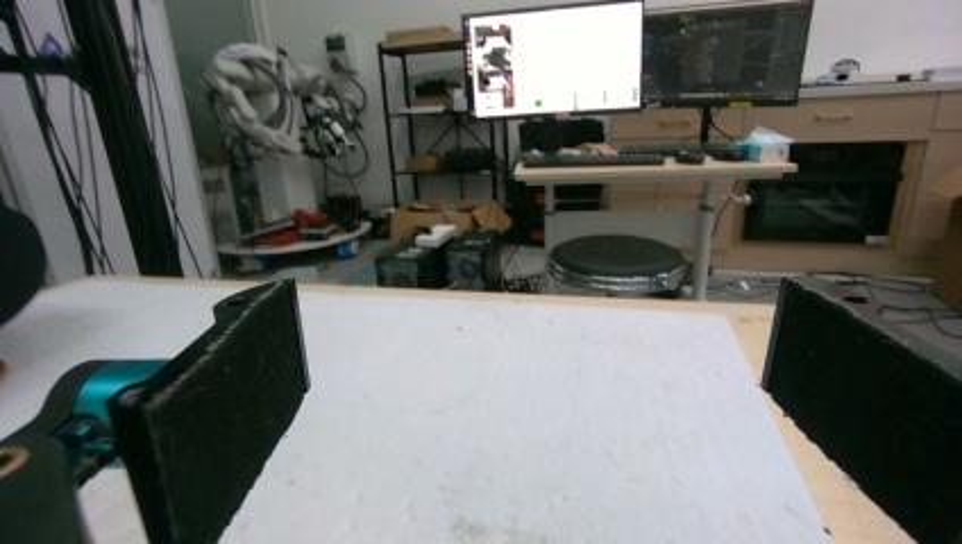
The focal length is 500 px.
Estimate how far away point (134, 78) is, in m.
1.310
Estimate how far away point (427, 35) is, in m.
3.033
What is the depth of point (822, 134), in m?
2.238
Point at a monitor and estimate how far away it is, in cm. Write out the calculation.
Position in the image: (552, 55)
Edge pixels: (466, 66), (641, 54)
Size in pixels = √((641 - 466)² + (66 - 54)²) = 175 px
True size ≈ 60.4 cm
Distance from the camera = focal length × true size / size in pixels = 500 × 60.4 / 175 = 172.6 cm
